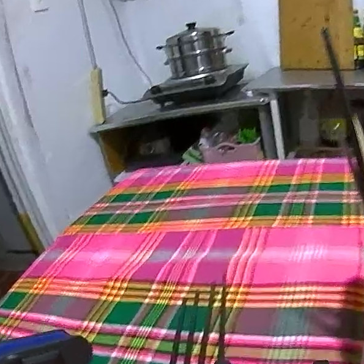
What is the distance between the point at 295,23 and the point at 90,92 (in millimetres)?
899

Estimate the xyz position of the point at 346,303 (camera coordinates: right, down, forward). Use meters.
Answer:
(0.146, 0.106, 0.300)

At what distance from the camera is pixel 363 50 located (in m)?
1.39

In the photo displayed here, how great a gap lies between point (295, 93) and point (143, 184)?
3.280 ft

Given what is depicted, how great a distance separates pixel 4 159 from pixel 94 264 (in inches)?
44.24

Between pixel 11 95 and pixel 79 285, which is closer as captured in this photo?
pixel 79 285

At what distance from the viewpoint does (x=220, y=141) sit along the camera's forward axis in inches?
56.26

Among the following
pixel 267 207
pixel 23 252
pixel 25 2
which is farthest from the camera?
pixel 23 252

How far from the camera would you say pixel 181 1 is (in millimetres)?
1696

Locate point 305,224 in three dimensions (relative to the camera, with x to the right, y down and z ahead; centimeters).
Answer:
(14.9, 5.0, 43.8)

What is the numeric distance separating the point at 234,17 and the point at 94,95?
0.71m

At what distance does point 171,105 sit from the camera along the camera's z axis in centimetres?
145.8

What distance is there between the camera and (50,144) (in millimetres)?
1402

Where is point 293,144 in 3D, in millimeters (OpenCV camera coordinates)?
(459, -169, 1536)

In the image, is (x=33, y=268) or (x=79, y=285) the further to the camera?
(x=33, y=268)

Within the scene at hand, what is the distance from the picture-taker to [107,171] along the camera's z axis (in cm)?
166.5

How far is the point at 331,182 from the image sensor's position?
1.759 ft

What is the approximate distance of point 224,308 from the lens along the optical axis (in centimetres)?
34.5

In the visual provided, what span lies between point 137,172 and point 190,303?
46.6cm

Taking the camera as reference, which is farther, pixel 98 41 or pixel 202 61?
pixel 98 41

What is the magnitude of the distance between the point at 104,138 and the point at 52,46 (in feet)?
1.54

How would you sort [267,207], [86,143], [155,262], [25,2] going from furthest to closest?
[86,143] → [25,2] → [267,207] → [155,262]

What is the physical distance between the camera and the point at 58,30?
4.539ft
